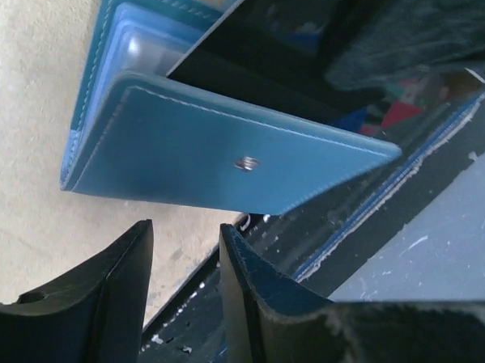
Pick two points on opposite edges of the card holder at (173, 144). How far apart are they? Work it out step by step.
Physical span ≈ 11.4 cm
Edge pixels: (82, 78), (397, 154)
Span in pixels = √((397 - 82)² + (154 - 78)²) = 324 px
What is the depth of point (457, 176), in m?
0.230
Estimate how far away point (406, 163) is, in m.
0.205
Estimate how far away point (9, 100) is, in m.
0.118
